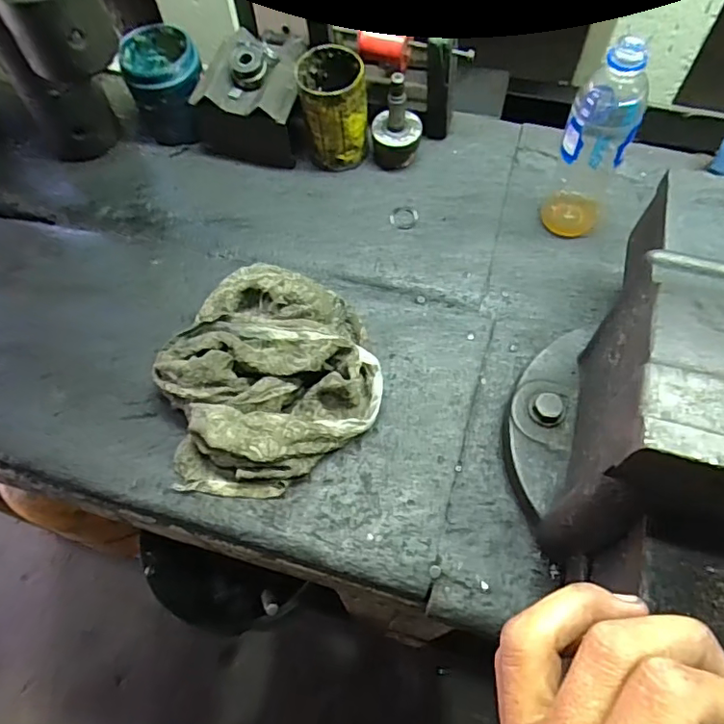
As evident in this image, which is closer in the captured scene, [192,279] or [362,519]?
[362,519]

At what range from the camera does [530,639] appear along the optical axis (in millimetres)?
199

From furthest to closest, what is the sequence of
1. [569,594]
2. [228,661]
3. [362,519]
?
1. [228,661]
2. [362,519]
3. [569,594]

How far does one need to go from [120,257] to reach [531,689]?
23.68 inches

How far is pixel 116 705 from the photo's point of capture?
3.882 ft

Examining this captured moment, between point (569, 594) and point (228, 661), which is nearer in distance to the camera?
point (569, 594)

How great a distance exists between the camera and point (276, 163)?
2.220 ft

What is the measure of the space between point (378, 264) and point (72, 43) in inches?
14.07

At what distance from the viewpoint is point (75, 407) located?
1.843 feet

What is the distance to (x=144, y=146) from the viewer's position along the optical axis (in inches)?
28.00

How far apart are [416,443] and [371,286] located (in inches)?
7.39

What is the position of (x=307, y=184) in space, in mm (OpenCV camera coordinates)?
(-67, -218, 669)

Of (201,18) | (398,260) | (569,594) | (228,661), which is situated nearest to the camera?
(569,594)

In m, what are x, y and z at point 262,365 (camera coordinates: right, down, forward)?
(-0.093, 0.003, 0.507)

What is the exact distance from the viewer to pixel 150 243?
632 millimetres

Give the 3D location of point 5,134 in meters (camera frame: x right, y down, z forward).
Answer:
(-0.467, -0.298, 0.714)

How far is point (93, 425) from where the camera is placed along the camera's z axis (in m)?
0.551

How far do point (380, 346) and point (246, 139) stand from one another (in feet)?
1.002

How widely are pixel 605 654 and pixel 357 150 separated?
60.3 cm

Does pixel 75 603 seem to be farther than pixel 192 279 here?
Yes

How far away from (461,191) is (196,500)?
45.4 centimetres

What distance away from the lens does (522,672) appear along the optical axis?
197 millimetres

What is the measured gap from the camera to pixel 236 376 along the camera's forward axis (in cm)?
51.0
